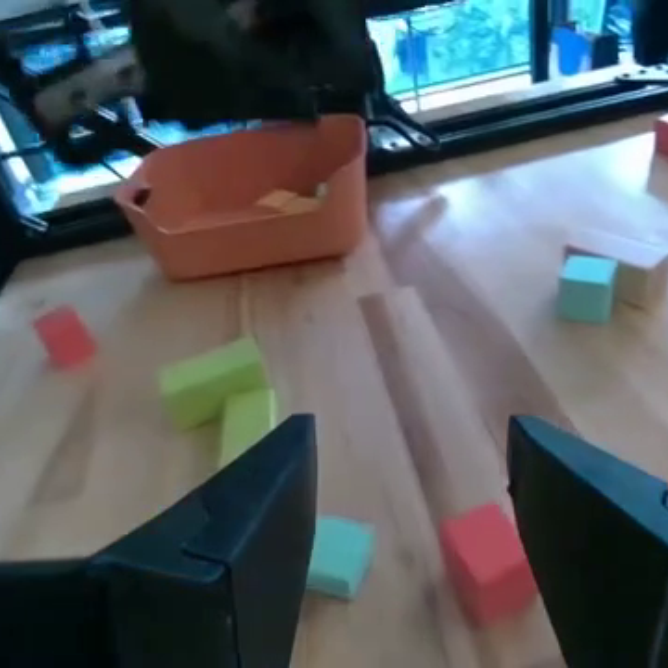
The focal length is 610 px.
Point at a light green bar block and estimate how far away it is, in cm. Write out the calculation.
Position in the image: (221, 373)
Edges: (163, 402), (264, 365)
Apparent size = √((264 − 163)² + (402 − 365)²) = 108 px
Actual size ≈ 6.2 cm
Distance from the camera = focal length × actual size ÷ apparent size = 610 × 6.2 ÷ 108 = 35.0 cm
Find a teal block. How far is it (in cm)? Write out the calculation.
Position in the image: (344, 539)
Edges: (334, 596), (347, 520)
Apparent size = √((347 − 334)² + (596 − 520)²) = 77 px
Actual size ≈ 3.2 cm
Distance from the camera = focal length × actual size ÷ apparent size = 610 × 3.2 ÷ 77 = 25.4 cm
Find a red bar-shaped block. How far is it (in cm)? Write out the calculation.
Position in the image: (64, 334)
Edges: (51, 310), (78, 363)
Apparent size = √((78 − 51)² + (363 − 310)²) = 59 px
Actual size ≈ 4.3 cm
Distance from the camera = focal length × actual size ÷ apparent size = 610 × 4.3 ÷ 59 = 44.5 cm
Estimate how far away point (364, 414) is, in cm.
34.9
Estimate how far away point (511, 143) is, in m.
0.64
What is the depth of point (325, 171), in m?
0.58
